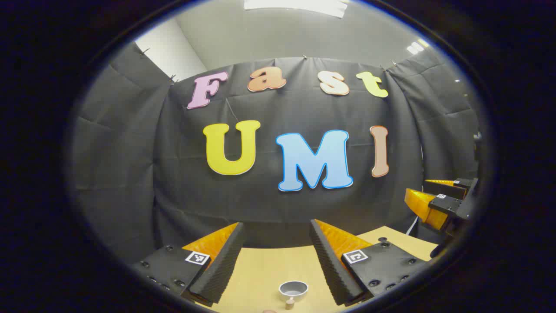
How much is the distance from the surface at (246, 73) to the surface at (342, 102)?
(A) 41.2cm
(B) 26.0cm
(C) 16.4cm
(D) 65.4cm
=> (D)
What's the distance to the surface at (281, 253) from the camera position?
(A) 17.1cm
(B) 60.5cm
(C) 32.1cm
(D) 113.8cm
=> (B)
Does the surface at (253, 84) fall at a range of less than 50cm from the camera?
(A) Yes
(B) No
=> (B)
